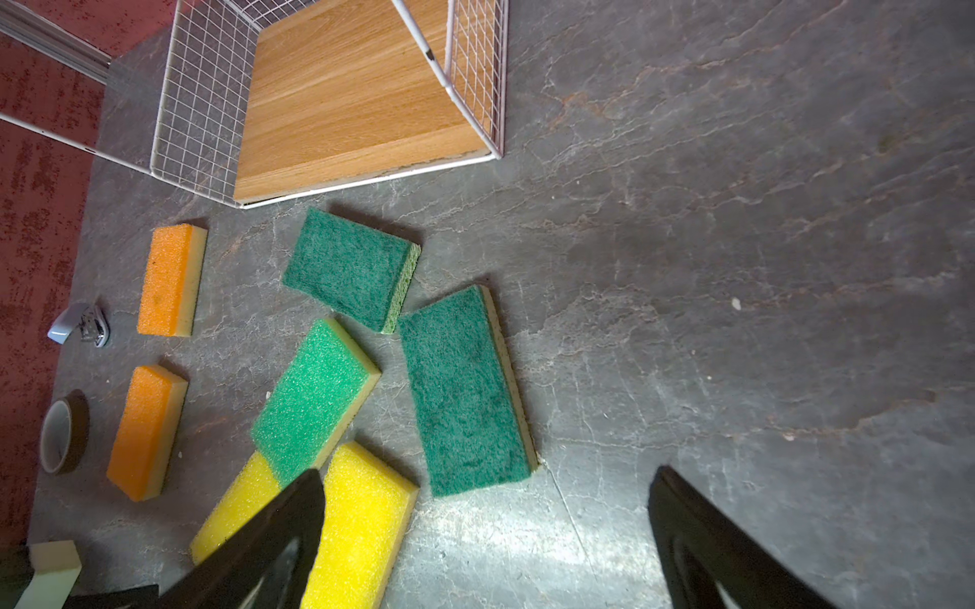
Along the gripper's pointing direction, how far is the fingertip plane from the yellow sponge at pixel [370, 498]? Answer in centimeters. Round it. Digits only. 9
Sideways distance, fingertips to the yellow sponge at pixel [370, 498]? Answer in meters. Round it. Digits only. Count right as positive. -0.07
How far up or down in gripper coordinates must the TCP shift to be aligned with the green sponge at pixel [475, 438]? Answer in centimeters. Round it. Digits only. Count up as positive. -8
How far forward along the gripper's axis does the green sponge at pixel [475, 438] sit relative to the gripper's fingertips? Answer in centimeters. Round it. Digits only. 9
